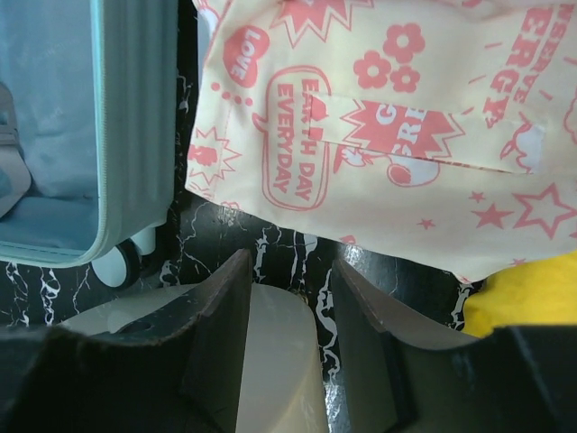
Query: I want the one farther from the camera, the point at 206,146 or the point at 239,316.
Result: the point at 206,146
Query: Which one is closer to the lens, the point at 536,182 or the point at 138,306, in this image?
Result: the point at 536,182
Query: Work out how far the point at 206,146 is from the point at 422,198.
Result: approx. 114 millimetres
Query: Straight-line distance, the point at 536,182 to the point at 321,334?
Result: approx. 254 millimetres
